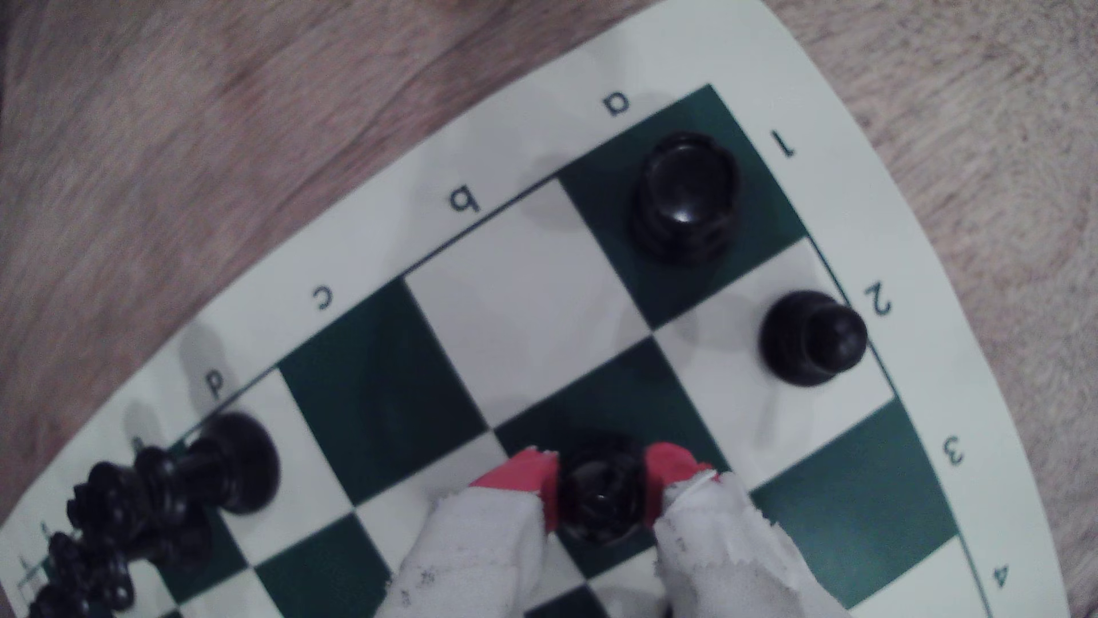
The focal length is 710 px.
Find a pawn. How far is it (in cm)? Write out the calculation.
Position in the image: (600, 494)
Opposite edges: (558, 490), (644, 490)
Size in the image = 644 - 558 = 86 px
True size ≈ 1.5 cm
Depth = focal length * true size / size in the image = 710 * 1.5 / 86 = 12.4 cm
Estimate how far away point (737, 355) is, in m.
0.137
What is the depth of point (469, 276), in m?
0.145
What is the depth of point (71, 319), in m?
0.162
